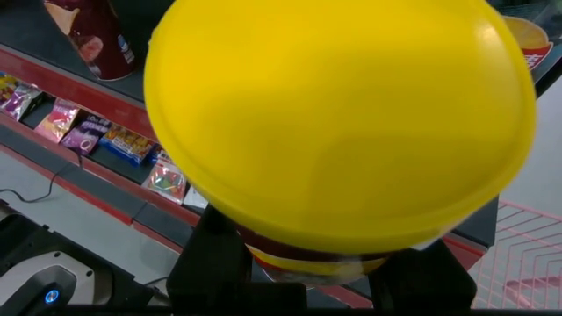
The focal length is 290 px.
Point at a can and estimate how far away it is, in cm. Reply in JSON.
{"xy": [84, 17], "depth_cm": 31.2}
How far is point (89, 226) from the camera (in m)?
1.218
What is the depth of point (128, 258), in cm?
115.6
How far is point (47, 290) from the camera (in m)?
0.390
